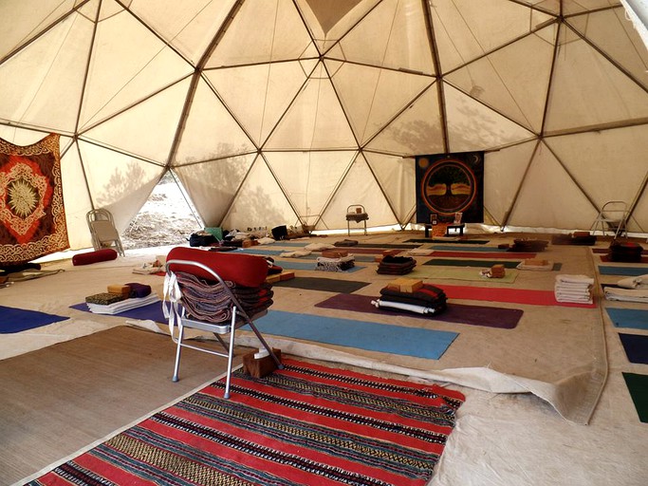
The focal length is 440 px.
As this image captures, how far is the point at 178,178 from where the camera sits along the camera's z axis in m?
14.3

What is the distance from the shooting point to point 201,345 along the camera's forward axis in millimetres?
4312

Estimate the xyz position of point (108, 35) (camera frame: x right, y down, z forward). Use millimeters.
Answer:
(-4673, -4498, 9453)

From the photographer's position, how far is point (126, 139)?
478 inches

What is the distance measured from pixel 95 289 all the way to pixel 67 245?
4.59 meters

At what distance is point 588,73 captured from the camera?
10.4m

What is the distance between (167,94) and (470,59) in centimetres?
839

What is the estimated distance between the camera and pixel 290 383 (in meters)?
3.33

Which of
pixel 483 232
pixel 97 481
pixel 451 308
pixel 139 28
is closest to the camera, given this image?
pixel 97 481

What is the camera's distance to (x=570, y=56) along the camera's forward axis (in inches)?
410

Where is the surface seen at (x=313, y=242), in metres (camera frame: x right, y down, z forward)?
(-0.29, -0.01, 12.10)

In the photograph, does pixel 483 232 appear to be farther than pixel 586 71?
Yes

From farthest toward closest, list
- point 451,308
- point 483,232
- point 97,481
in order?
point 483,232 > point 451,308 > point 97,481

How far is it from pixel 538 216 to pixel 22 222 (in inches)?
521

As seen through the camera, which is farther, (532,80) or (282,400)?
(532,80)

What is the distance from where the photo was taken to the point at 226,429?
2.67 metres

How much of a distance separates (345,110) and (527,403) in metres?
12.4

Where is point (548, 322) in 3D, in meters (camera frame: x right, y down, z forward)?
(2.30, 0.81, 4.46)

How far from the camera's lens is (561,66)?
35.1 ft

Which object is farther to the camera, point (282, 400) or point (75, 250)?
point (75, 250)

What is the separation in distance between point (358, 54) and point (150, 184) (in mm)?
7311

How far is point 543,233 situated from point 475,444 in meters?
11.7

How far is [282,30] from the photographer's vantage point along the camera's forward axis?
11.4m
